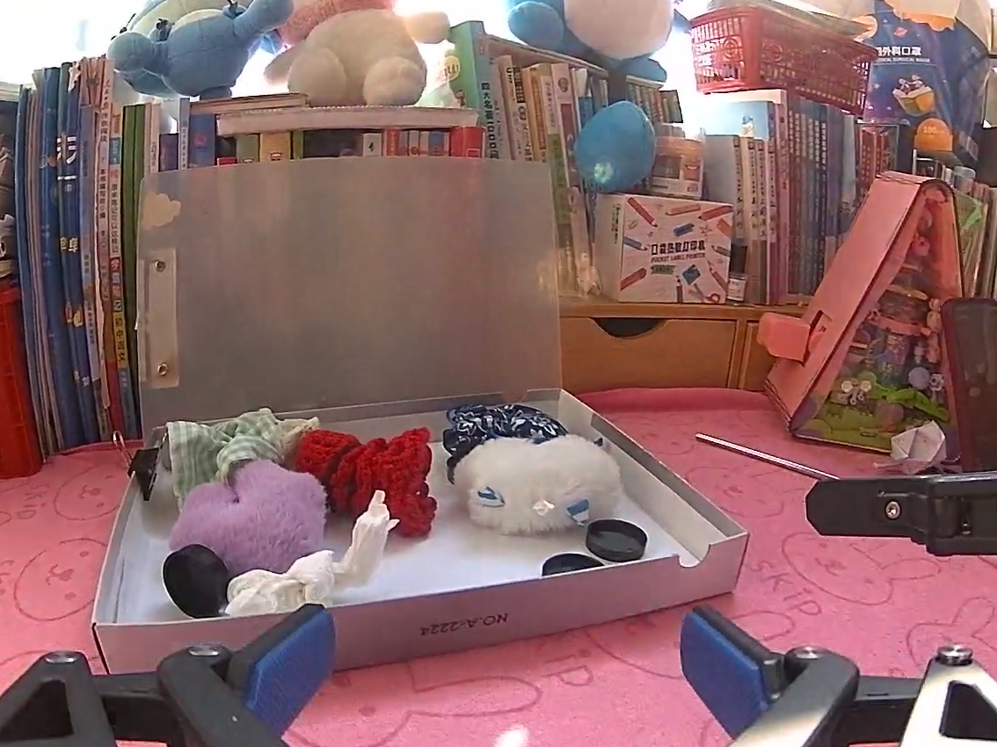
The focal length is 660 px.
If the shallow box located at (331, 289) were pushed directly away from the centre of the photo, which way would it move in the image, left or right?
left
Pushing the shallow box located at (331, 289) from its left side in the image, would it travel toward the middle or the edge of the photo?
the middle
